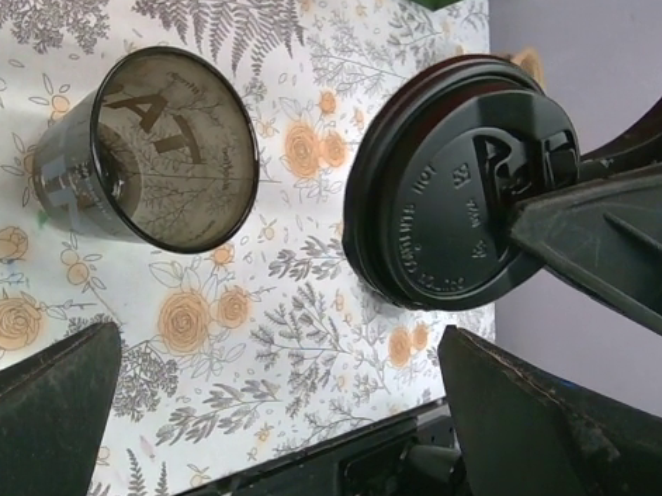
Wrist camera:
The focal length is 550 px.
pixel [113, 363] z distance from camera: 13.9 cm
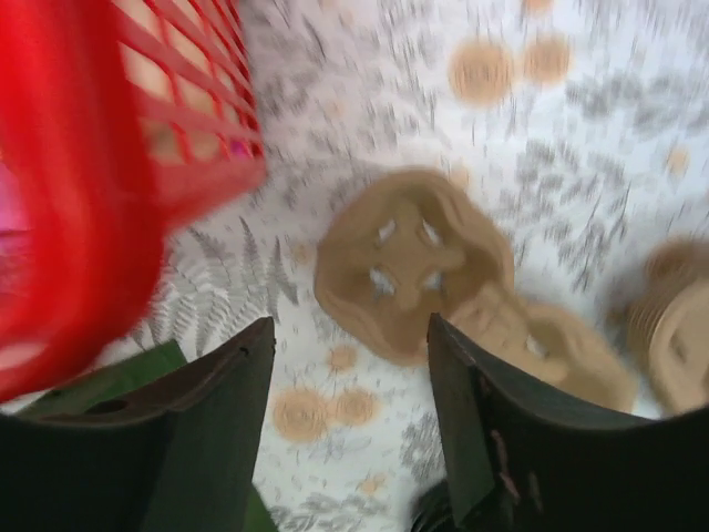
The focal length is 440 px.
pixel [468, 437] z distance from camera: 9.6 cm
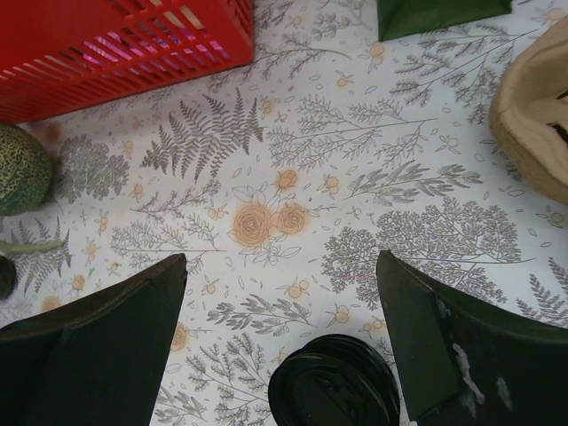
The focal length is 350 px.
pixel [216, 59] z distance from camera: 34.9 cm
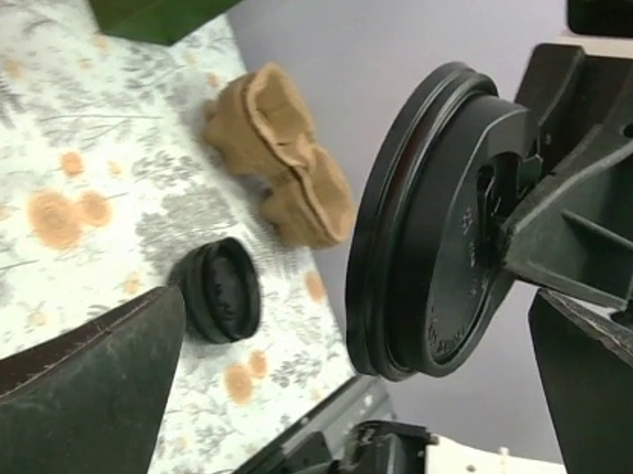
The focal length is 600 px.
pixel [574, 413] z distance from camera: 11.7 cm
